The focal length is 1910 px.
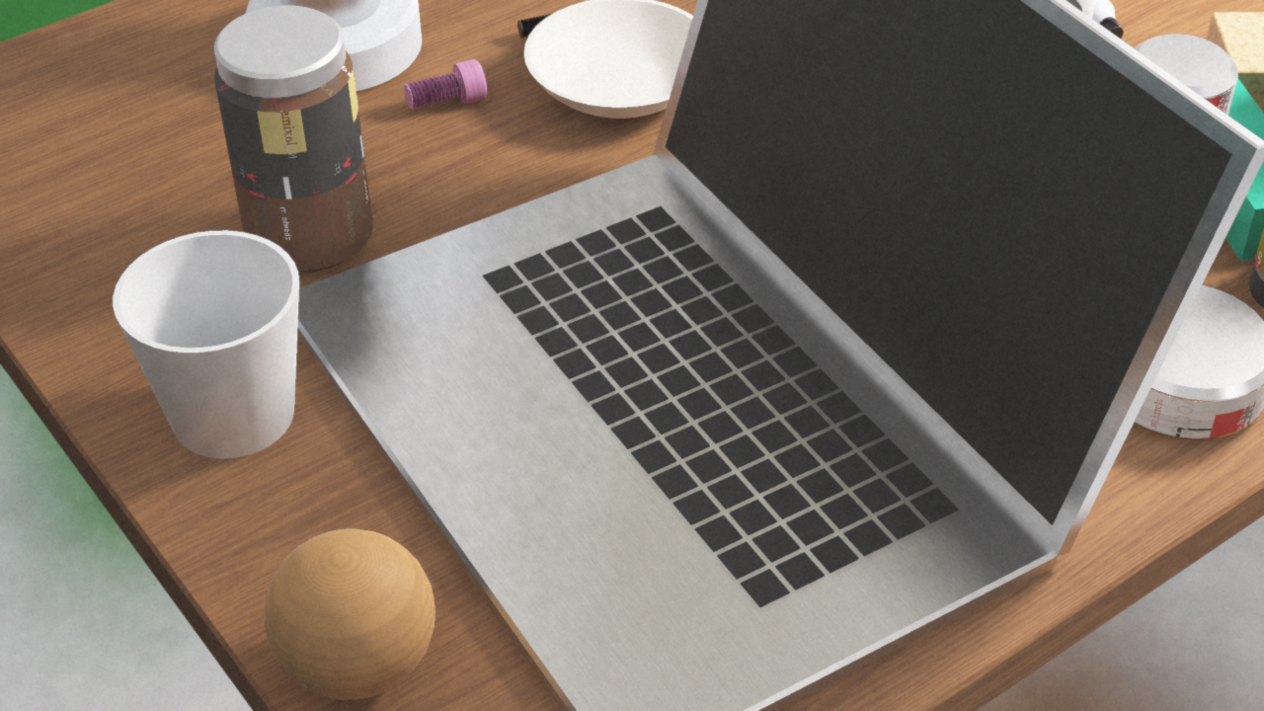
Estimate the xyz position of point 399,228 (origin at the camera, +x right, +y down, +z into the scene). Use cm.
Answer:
(-12.9, -7.0, 106.0)

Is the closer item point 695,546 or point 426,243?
point 695,546

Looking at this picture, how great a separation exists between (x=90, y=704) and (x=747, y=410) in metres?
0.969

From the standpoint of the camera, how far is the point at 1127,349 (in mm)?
820

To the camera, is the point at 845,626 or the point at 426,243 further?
the point at 426,243

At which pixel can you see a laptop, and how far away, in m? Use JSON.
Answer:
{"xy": [797, 345], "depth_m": 0.972}

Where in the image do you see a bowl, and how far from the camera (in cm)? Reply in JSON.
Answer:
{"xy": [609, 55], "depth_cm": 117.3}

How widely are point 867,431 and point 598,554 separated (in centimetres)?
15.0

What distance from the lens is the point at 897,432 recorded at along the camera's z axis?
3.039 feet

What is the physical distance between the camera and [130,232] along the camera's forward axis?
3.476 feet

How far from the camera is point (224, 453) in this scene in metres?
0.930

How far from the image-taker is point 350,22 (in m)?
1.142

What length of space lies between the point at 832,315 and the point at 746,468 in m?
0.112

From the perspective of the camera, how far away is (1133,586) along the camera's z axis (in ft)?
2.906

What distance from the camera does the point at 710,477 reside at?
2.966 ft

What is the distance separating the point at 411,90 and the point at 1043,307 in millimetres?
435

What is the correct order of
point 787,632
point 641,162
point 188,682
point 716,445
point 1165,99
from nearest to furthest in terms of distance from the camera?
point 1165,99, point 787,632, point 716,445, point 641,162, point 188,682

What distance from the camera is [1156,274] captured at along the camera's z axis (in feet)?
2.628

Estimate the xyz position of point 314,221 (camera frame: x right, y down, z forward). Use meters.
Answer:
(-0.167, -0.070, 1.005)
